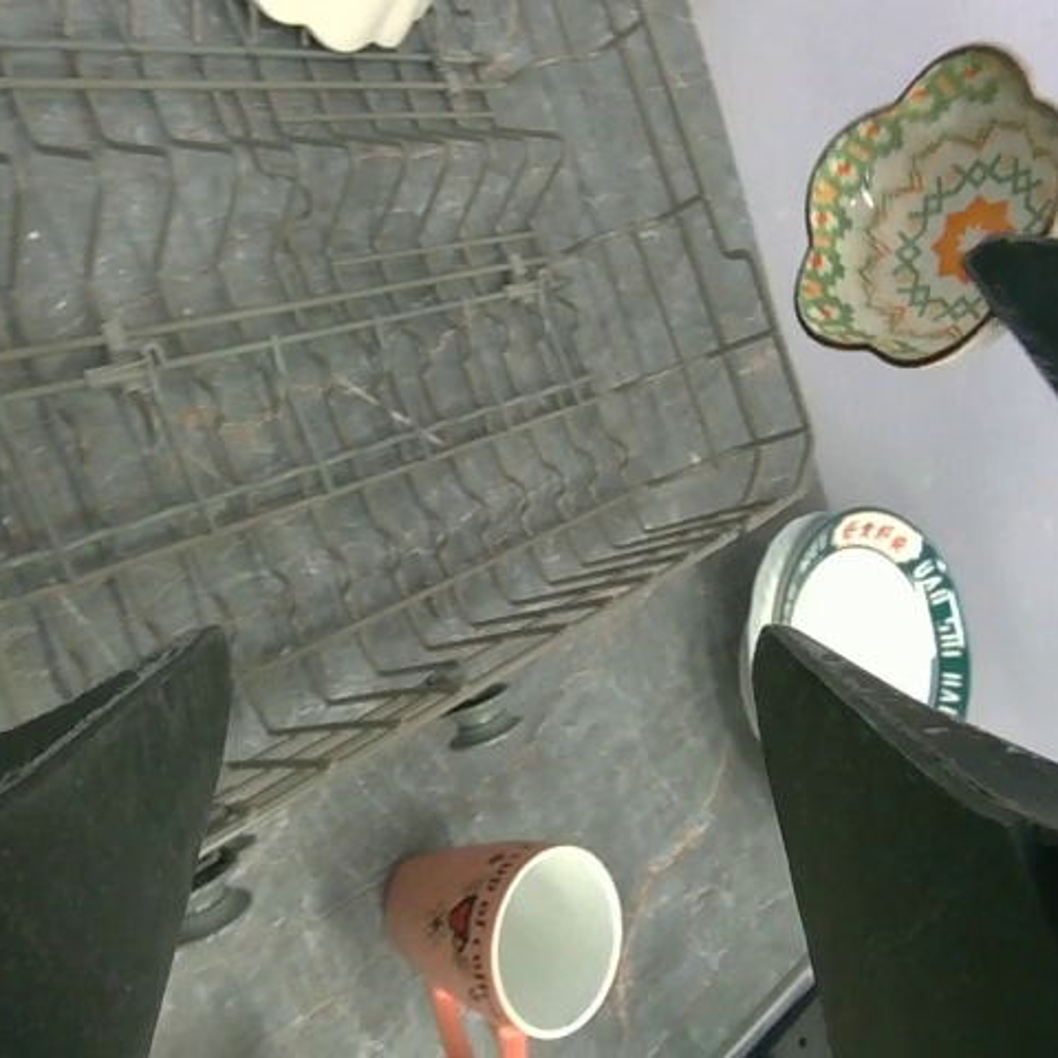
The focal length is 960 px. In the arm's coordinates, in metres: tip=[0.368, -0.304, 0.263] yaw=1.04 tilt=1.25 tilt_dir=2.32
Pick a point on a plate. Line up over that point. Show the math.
Plate: at (946, 170)
Where the gripper would land: (35, 729)
Offset right in the image: about 0.163 m
Offset up in the image: about 0.153 m
Image right, in the arm's axes = (cos(yaw), sin(yaw)) = (cos(1.04), sin(1.04)) = (0.506, 0.862)
Image up, in the arm's axes = (-sin(yaw), cos(yaw)) = (-0.862, 0.506)
Move = offset right * image right + offset up * image up = 0.163 * (0.506, 0.862) + 0.153 * (-0.862, 0.506) = (-0.049, 0.218) m
New position = tip + move = (0.368, -0.304) + (-0.049, 0.218) = (0.319, -0.086) m
Length of the move = sqrt((-0.049)^2 + 0.218^2) = 0.223 m
Lined up to begin with (within 0.02 m)? 0.223 >= 0.02, so no
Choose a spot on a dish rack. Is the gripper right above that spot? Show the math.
Dish rack: at (285, 320)
Where the gripper would land: (35, 729)
Offset right in the image: about 0.084 m
Offset up in the image: about 0.181 m
Image right, in the arm's axes = (cos(yaw), sin(yaw)) = (cos(1.04), sin(1.04)) = (0.506, 0.862)
Image up, in the arm's axes = (-sin(yaw), cos(yaw)) = (-0.862, 0.506)
Move = offset right * image right + offset up * image up = 0.084 * (0.506, 0.862) + 0.181 * (-0.862, 0.506) = (-0.114, 0.164) m
New position = tip + move = (0.368, -0.304) + (-0.114, 0.164) = (0.254, -0.140) m
Length of the move = sqrt((-0.114)^2 + 0.164^2) = 0.200 m
Lined up (within 0.02 m)? 0.200 >= 0.02, so no
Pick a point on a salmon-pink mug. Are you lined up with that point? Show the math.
Salmon-pink mug: at (499, 909)
Where the gripper would land: (35, 729)
Offset right in the image: about 0.143 m
Offset up in the image: about -0.063 m
Image right, in the arm's axes = (cos(yaw), sin(yaw)) = (cos(1.04), sin(1.04)) = (0.506, 0.862)
Image up, in the arm's axes = (-sin(yaw), cos(yaw)) = (-0.862, 0.506)
Move = offset right * image right + offset up * image up = 0.143 * (0.506, 0.862) + (-0.063) * (-0.862, 0.506) = (0.127, 0.091) m
New position = tip + move = (0.368, -0.304) + (0.127, 0.091) = (0.495, -0.213) m
Length of the move = sqrt(0.127^2 + 0.091^2) = 0.156 m
Lined up (within 0.02 m)? 0.156 >= 0.02, so no
